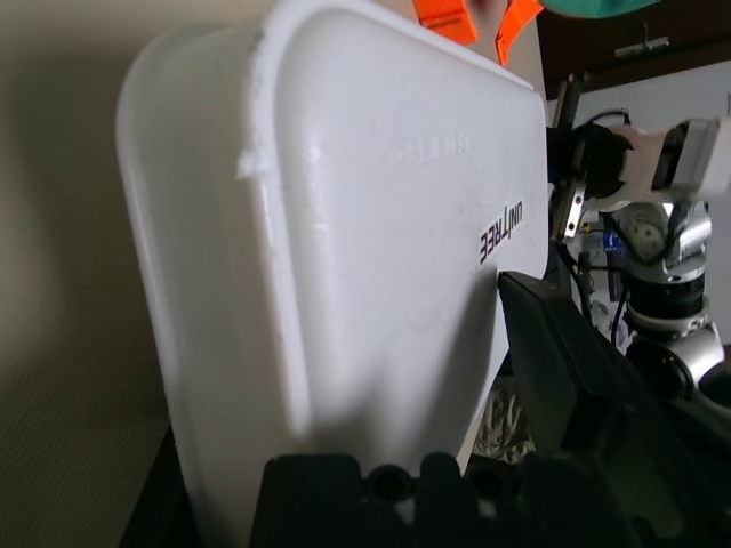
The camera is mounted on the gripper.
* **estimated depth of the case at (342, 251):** 7.1 centimetres
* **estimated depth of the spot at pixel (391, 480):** 6.5 centimetres
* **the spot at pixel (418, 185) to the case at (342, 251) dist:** 3.0 centimetres
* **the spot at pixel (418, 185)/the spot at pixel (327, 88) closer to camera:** the spot at pixel (327, 88)
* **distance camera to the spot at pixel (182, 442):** 7.7 centimetres
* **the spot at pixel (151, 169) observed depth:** 6.7 centimetres
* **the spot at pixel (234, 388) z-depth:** 7.1 centimetres
